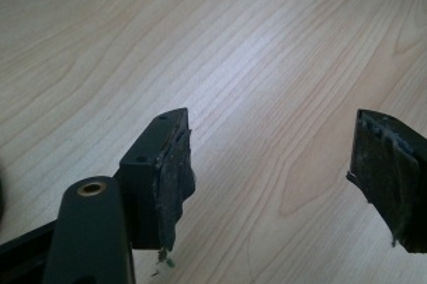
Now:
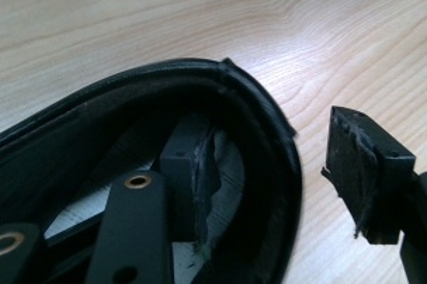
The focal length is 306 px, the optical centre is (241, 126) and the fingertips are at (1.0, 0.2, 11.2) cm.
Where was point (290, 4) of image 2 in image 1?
out of view
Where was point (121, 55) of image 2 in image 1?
out of view
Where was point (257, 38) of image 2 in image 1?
[8, 24]
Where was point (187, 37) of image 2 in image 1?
out of view
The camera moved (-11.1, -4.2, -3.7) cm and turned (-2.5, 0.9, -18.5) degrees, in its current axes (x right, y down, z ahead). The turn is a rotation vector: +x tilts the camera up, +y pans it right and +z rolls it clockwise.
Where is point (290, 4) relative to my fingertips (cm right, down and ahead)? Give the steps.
In image 1: out of view, so can't triangulate
Estimated depth ~ 20.3 cm
Right of the camera = (x - centre x) * depth / focal length = (290 - 241) * 20.3 / 306 = 3.3 cm
Down from the camera = (y - centre y) * depth / focal length = (4 - 126) * 20.3 / 306 = -8.1 cm
From the fingertips = (right, down, depth) - fingertips = (3.3, -8.1, 20.3) - (1.0, 0.2, 11.2) = (2.3, -8.3, 9.1) cm
Between the fingers? no
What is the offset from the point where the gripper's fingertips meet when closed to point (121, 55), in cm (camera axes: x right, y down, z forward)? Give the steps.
In image 1: out of view, so can't triangulate
Estimated depth ~ 16.4 cm
Right of the camera = (x - centre x) * depth / focal length = (121 - 241) * 16.4 / 306 = -6.4 cm
Down from the camera = (y - centre y) * depth / focal length = (55 - 126) * 16.4 / 306 = -3.8 cm
From the fingertips = (right, down, depth) - fingertips = (-6.4, -3.8, 16.4) - (1.0, 0.2, 11.2) = (-7.4, -4.0, 5.2) cm
Between the fingers? no
